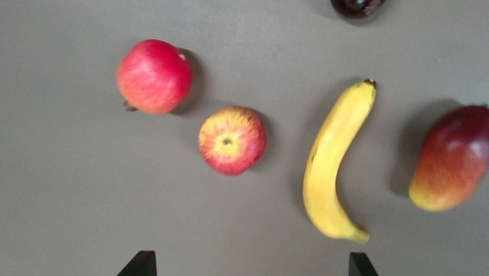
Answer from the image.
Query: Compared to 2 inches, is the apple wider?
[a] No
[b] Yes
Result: b
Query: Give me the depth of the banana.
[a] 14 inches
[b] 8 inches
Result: a
